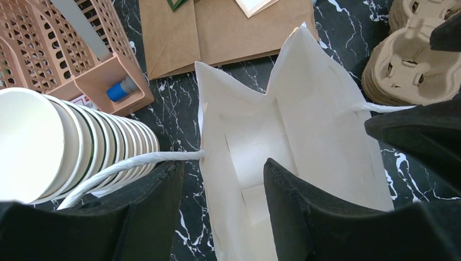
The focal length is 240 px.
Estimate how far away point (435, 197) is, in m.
0.382
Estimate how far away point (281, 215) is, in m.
0.100
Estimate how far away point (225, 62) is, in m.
0.405
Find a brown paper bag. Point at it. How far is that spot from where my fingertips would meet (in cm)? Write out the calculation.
Where the fingertips would meet: pixel (222, 160), depth ≈ 14.9 cm
Brown paper bag: pixel (207, 32), depth ≈ 41.1 cm
Ahead = object depth - fingertip depth = 41.1 - 14.9 = 26.2 cm
Right of the fingertips ≈ -3.1 cm
Down from the fingertips ≈ -19.3 cm
Straight-line distance = √(ahead² + right² + down²) = √(26.2² + (-3.1)² + (-19.3)²) = 32.7 cm
